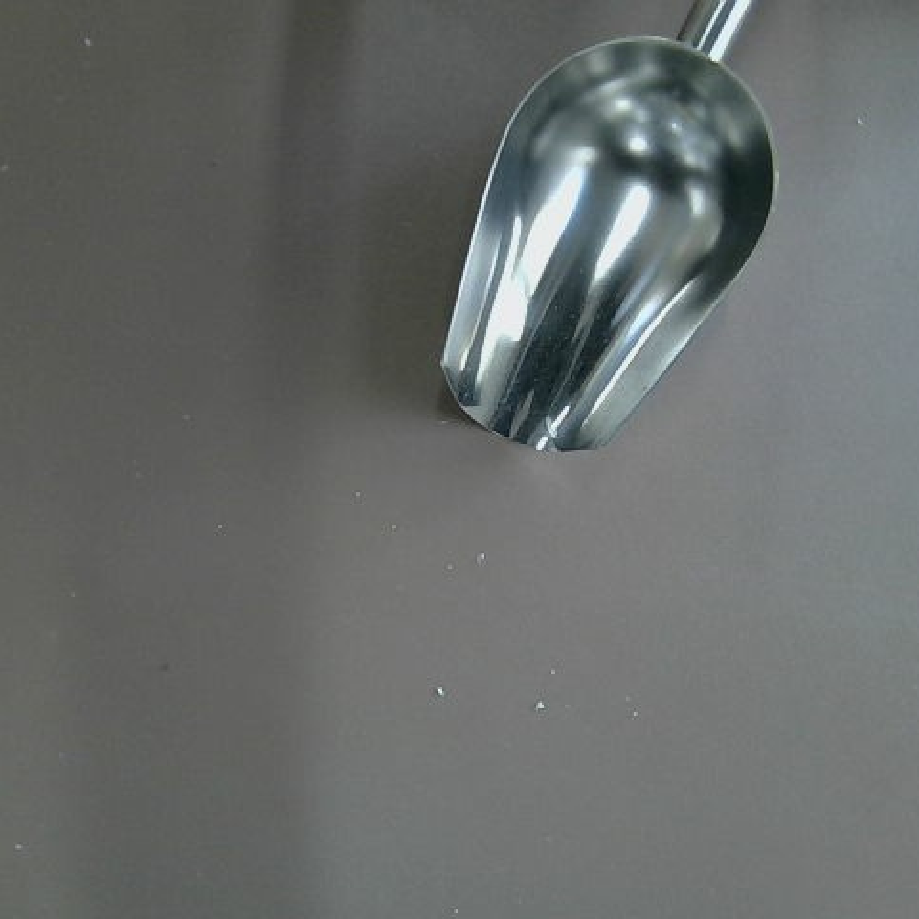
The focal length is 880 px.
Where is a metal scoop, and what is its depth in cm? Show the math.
Position in the image: (611, 251)
Endpoints: (488, 173), (748, 260)
Apparent size = √((748 - 488)² + (260 - 173)²) = 274 px
True size ≈ 9.6 cm
Depth = focal length × true size / apparent size = 880 × 9.6 / 274 = 30.8 cm
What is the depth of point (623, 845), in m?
0.351
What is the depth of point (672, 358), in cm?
31.8
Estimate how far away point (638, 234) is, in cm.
31.9
